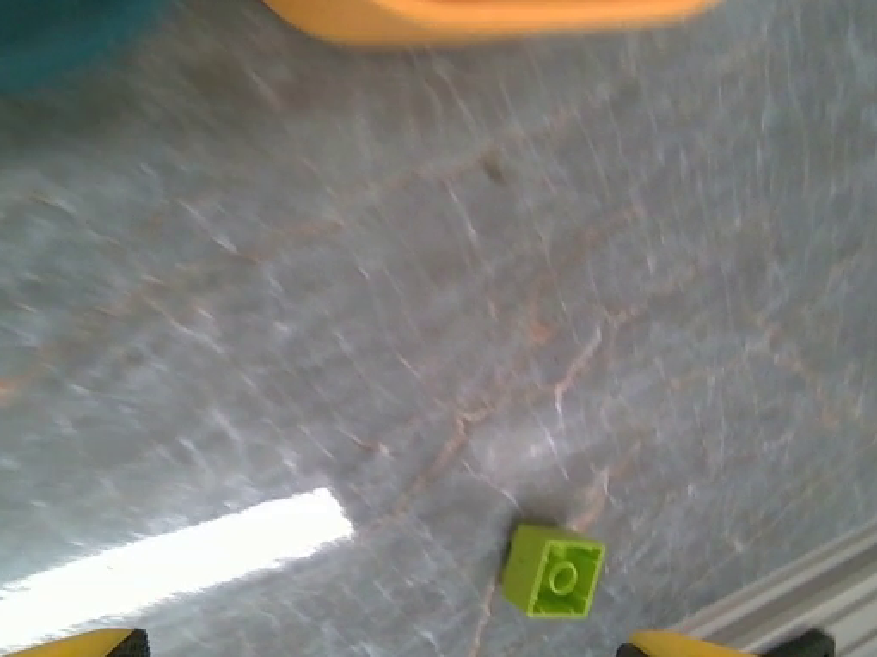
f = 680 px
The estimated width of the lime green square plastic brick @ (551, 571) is 3.8 centimetres.
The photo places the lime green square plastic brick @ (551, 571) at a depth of 26.6 centimetres.
